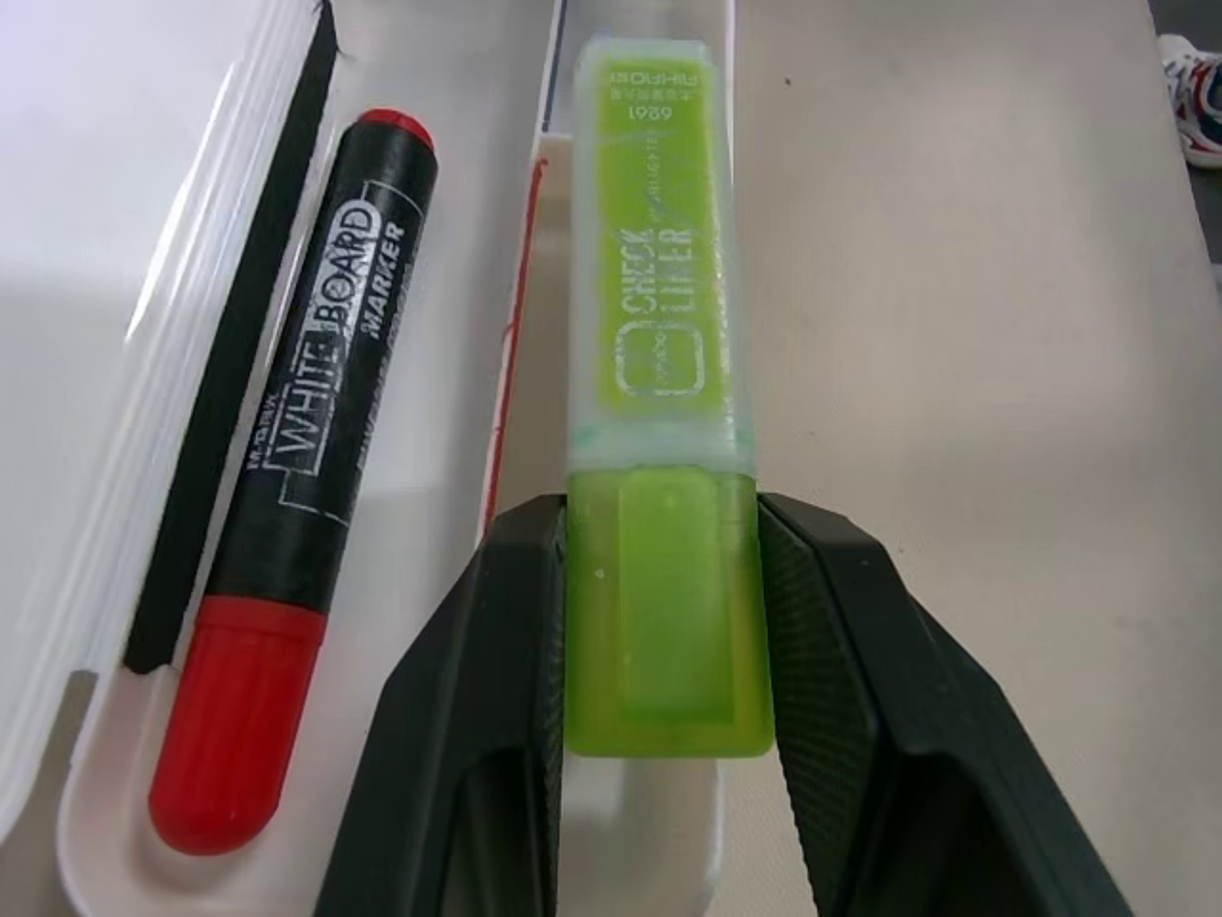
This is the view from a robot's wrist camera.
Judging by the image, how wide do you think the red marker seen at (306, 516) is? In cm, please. Roughly 2cm.
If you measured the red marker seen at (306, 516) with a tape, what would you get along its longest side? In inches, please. 5in end to end.
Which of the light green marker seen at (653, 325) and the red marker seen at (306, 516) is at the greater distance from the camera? My answer is the red marker.
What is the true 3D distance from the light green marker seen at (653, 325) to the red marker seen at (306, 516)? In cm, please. Straight line: 6cm.
